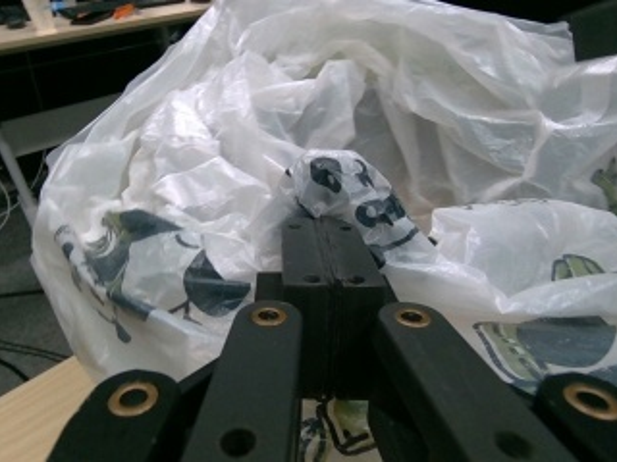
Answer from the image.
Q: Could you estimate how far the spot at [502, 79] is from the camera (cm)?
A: 20.3 centimeters
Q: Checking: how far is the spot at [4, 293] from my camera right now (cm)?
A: 133.6 centimeters
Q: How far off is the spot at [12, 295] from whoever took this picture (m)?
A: 1.327 meters
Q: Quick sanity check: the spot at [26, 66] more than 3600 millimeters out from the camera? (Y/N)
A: N
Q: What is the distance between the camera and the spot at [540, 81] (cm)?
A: 19.7 centimeters
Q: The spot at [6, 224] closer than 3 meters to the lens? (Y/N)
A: Y
